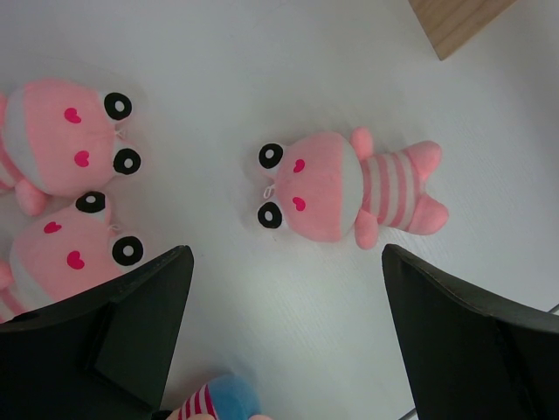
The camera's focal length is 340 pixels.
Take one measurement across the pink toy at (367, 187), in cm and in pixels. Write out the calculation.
Physical size ≈ 16.9 cm
Edges: (271, 198), (425, 181)
Size in pixels = √((425 - 271)² + (198 - 181)²) = 155 px
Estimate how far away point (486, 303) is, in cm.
8.2
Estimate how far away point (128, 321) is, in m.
0.092
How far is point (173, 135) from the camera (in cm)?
39.9
